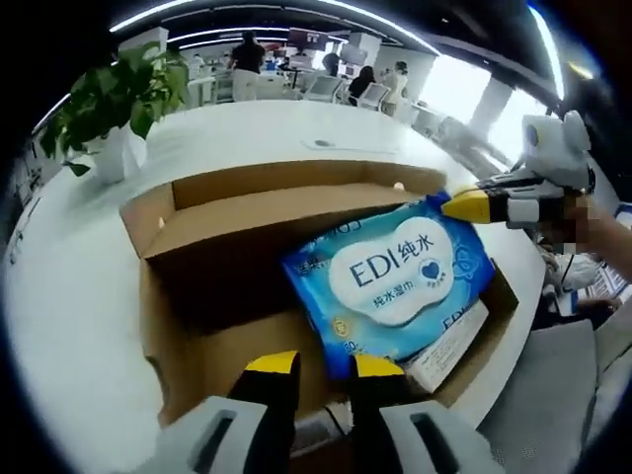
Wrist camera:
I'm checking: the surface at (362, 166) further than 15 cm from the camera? yep
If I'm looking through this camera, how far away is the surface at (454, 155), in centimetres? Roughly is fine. Looks like 216 cm.
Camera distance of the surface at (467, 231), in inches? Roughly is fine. About 7 in.
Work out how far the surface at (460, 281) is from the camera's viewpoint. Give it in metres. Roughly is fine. I'd say 0.15 m.
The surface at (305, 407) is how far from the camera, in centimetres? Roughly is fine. It's roughly 12 cm from the lens.
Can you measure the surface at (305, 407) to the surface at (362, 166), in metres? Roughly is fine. Straight line: 0.33 m.
